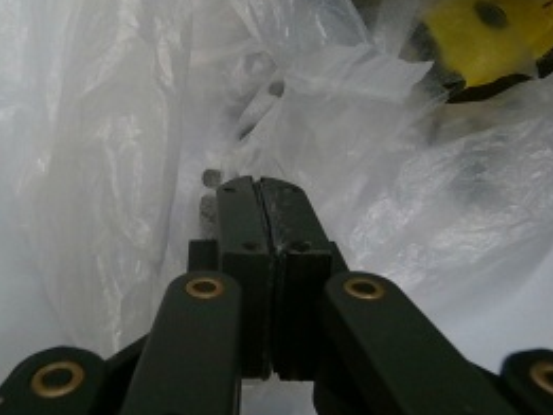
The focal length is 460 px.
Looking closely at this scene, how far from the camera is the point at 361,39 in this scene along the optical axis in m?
0.150

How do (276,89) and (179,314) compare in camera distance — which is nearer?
(179,314)

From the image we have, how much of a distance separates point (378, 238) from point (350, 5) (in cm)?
8.2

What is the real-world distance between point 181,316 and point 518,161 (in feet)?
0.382

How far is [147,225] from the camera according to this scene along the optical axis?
0.098 meters

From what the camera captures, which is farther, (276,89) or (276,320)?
(276,89)

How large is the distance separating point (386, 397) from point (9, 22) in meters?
0.141

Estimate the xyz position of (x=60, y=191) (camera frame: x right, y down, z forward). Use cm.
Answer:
(-4.9, -0.4, 9.8)

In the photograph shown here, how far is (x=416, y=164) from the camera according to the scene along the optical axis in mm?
133

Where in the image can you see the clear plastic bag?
(109,147)

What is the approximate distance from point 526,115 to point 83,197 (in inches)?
5.15

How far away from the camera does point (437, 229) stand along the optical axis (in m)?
0.121

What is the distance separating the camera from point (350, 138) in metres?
0.131

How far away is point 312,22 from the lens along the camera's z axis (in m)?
0.148

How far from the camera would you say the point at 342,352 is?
0.065 m

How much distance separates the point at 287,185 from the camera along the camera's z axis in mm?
101

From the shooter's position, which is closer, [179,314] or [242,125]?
[179,314]

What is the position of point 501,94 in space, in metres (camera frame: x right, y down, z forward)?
(0.067, -0.035, 0.151)
